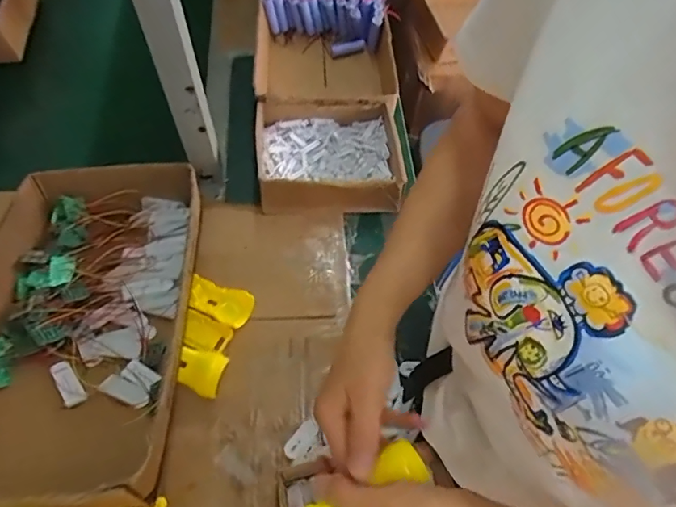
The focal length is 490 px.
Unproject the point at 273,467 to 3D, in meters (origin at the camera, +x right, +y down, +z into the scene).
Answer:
(-0.073, 0.242, 0.533)

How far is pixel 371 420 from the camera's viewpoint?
363 mm

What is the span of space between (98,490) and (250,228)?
0.399 metres

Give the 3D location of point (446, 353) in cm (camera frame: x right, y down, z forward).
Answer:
(10.2, 9.5, 45.3)

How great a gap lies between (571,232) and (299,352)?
1.446ft

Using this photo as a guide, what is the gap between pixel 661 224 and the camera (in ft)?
0.643

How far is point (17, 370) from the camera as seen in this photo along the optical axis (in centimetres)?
50.7

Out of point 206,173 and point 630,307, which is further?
point 206,173

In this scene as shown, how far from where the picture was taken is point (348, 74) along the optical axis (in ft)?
2.828

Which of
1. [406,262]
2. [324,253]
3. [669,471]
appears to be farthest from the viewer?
[324,253]

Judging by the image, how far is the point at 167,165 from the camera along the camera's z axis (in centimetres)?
63.5

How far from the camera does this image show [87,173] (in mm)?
628

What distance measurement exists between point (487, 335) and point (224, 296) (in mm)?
416

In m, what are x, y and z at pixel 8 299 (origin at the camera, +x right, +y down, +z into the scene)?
(-0.383, 0.054, 0.561)

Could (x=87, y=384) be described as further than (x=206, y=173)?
No

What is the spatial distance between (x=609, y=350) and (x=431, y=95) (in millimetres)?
1125

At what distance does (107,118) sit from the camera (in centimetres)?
101.5

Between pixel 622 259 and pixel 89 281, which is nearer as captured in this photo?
pixel 622 259

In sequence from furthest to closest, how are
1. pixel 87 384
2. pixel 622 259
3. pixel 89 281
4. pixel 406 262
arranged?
pixel 89 281, pixel 87 384, pixel 406 262, pixel 622 259

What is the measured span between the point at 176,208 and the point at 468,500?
50.6cm

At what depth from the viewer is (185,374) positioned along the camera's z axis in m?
0.554

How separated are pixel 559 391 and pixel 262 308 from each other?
0.451 metres

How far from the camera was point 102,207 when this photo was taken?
0.648 meters
